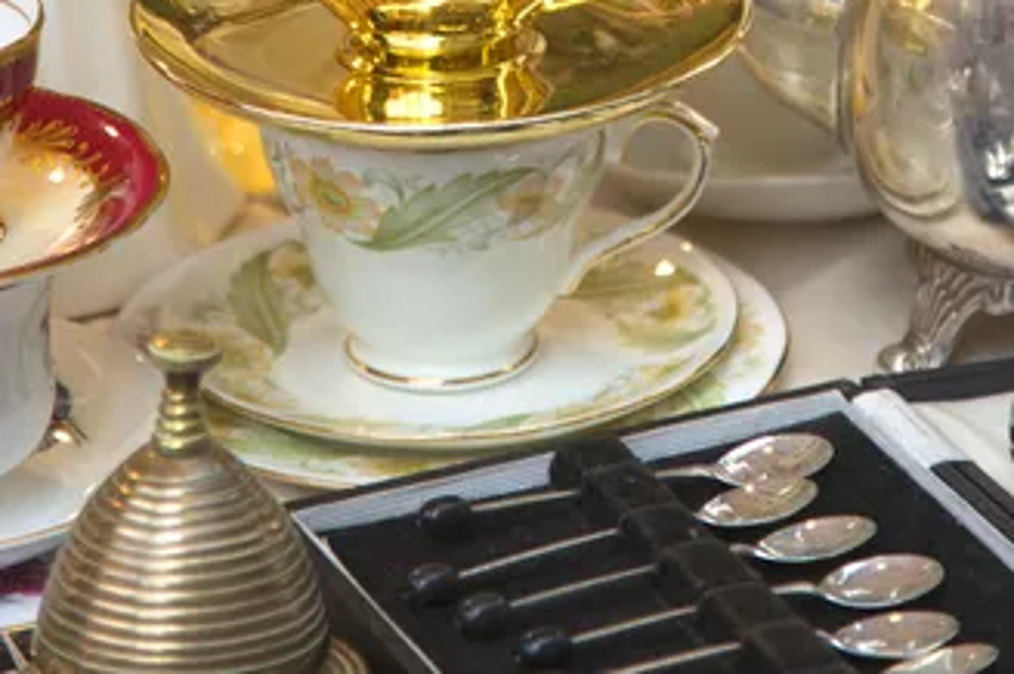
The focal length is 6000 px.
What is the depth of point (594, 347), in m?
1.360
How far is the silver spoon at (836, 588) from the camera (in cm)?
125.5
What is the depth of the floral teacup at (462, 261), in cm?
134.7
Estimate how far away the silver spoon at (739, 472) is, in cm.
129.5
